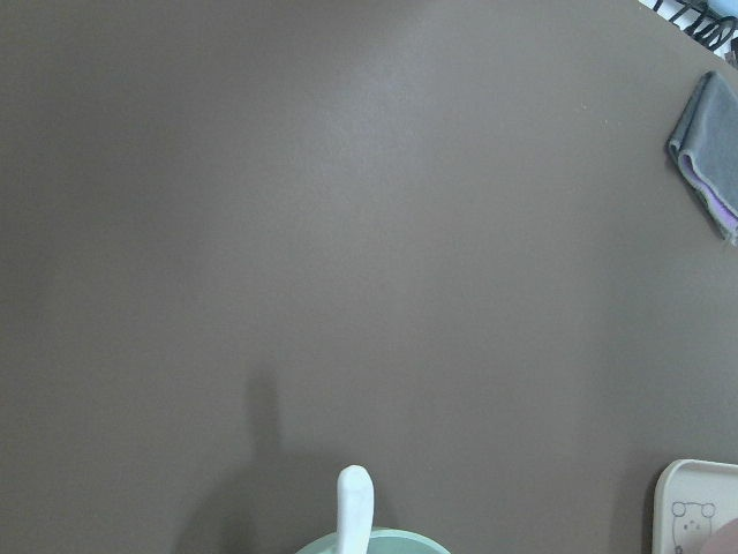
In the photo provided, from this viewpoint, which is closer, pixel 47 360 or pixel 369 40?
pixel 47 360

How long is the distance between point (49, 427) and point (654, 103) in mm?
475

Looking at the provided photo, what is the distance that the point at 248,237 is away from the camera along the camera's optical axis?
0.28 m

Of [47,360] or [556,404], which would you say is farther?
[556,404]

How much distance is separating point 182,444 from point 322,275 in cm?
10.9

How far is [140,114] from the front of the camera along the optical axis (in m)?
0.26

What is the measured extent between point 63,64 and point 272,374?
0.18 metres

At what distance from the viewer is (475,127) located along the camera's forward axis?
353 millimetres

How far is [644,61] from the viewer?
440 mm

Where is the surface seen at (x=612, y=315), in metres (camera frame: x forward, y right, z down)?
(0.390, 0.177, 0.026)

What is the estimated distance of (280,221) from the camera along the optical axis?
286 mm

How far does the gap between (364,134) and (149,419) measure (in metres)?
0.19

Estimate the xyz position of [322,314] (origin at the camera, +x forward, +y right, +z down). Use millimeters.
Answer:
(290, -26, 19)

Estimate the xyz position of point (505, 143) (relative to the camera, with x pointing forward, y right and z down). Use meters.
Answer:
(0.362, 0.092, -0.092)

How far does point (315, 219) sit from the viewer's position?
0.967 ft

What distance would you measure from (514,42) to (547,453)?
0.28m

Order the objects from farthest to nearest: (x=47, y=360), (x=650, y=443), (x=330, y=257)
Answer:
(x=650, y=443) > (x=330, y=257) > (x=47, y=360)

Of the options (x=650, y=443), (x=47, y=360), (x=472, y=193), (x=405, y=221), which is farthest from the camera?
(x=650, y=443)

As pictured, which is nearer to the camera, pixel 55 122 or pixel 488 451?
pixel 55 122

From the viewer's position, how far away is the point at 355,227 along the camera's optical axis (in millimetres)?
305

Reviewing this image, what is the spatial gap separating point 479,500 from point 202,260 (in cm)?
21.2

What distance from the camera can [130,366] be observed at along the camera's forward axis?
0.24m

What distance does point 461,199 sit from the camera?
0.34 metres
